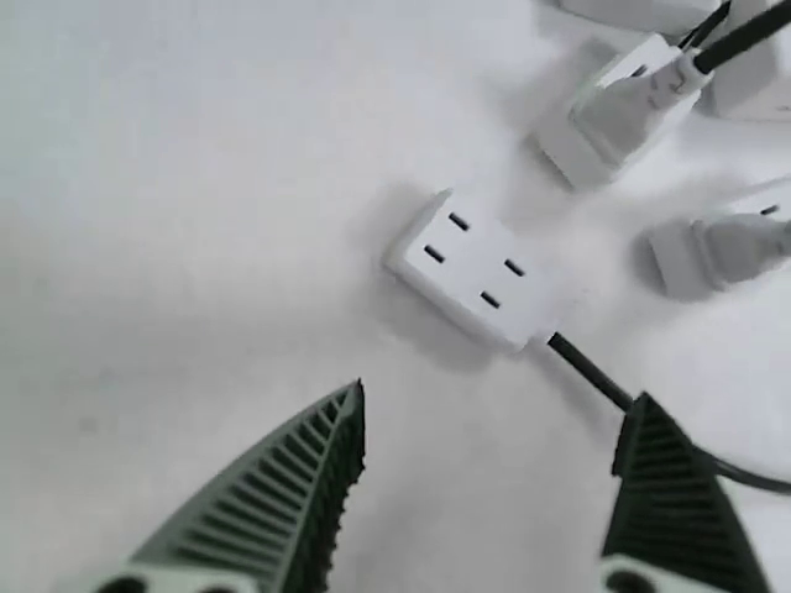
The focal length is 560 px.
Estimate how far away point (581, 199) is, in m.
0.161
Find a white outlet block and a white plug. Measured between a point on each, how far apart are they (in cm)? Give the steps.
White outlet block: pixel (674, 241), depth: about 16.6 cm
White plug: pixel (723, 247), depth: about 16.6 cm
Difference in the image plane: about 1.5 cm
Depth difference = 16.6 - 16.6 = 0.0 cm
Straight-line distance = sqrt(difference in the image plane^2 + depth difference^2) = sqrt(1.5^2 + 0.0^2) = 1.5 cm
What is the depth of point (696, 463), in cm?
9.7
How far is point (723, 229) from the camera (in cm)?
16.5
